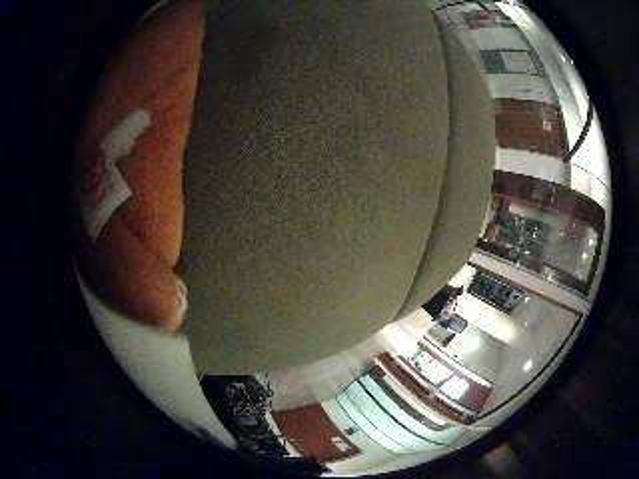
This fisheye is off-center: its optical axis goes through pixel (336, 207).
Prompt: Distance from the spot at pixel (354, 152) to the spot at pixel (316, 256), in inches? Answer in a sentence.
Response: My estimate is 2.9 in.

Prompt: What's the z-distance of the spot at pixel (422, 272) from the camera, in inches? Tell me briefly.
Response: 8.3 in.

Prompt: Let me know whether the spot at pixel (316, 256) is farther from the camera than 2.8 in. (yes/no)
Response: yes

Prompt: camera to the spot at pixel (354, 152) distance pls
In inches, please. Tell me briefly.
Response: Depth: 3.7 in.

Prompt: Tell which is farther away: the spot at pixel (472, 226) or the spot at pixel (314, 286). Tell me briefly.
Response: Looks like the spot at pixel (472, 226).

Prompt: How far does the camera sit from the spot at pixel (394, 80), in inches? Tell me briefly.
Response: 3.7 in.

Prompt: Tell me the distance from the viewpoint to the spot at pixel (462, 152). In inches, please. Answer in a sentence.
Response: It's 7.5 in away.

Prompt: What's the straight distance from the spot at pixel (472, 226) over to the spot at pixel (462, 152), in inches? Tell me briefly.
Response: Somewhere around 11.8 in.

